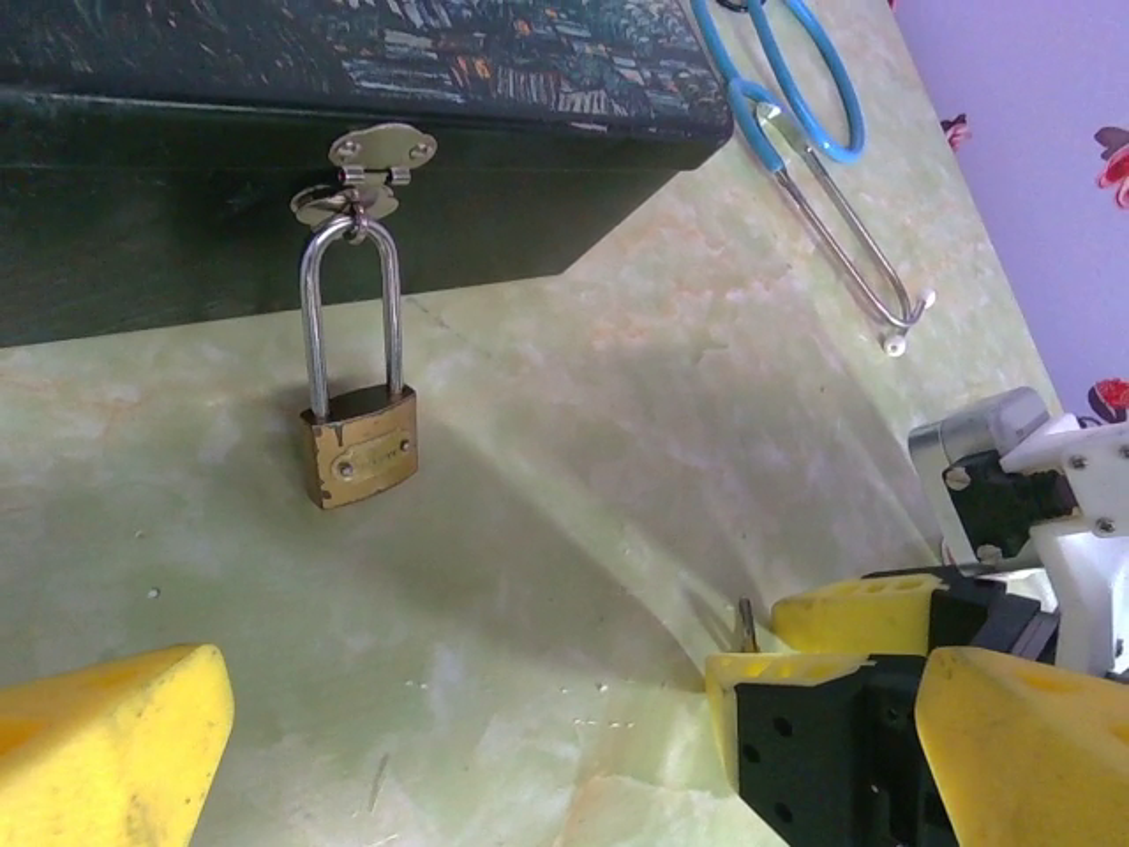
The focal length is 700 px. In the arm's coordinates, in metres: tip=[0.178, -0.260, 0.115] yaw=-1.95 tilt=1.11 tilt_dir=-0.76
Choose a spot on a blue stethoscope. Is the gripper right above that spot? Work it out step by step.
Blue stethoscope: pixel (759, 110)
Going straight down, the gripper lands at: (324, 695)
Gap right in the image ≈ 0.193 m
Gap up in the image ≈ 0.335 m
Image right, in the arm's axes = (cos(yaw), sin(yaw)) = (cos(-1.95), sin(-1.95)) = (-0.370, -0.929)
Image up, in the arm's axes = (-sin(yaw), cos(yaw)) = (0.929, -0.370)
Move = gap right × image right + gap up × image up = 0.193 × (-0.370, -0.929) + 0.335 × (0.929, -0.370) = (0.240, -0.303) m
Goal = tip + move = (0.178, -0.260) + (0.240, -0.303) = (0.418, -0.563) m
Length of the move = √(0.240² + (-0.303)²) = 0.387 m
Lined up (within 0.02 m)? 0.387 ≥ 0.02, so no
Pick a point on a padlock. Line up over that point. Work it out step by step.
Padlock: pixel (362, 454)
Going straight down, the gripper lands at: (324, 695)
Gap right in the image ≈ -0.007 m (measured in the arm's xy plane; from this camera angle, the point appears right of the landing spot)
Gap up in the image ≈ 0.055 m
Image right, in the arm's axes = (cos(yaw), sin(yaw)) = (cos(-1.95), sin(-1.95)) = (-0.370, -0.929)
Image up, in the arm's axes = (-sin(yaw), cos(yaw)) = (0.929, -0.370)
Move = gap right × image right + gap up × image up = -0.007 × (-0.370, -0.929) + 0.055 × (0.929, -0.370) = (0.054, -0.014) m
Goal = tip + move = (0.178, -0.260) + (0.054, -0.014) = (0.232, -0.274) m
Length of the move = √(0.054² + (-0.014)²) = 0.056 m
Lined up before moving (within 0.02 m)? 0.056 ≥ 0.02, so no
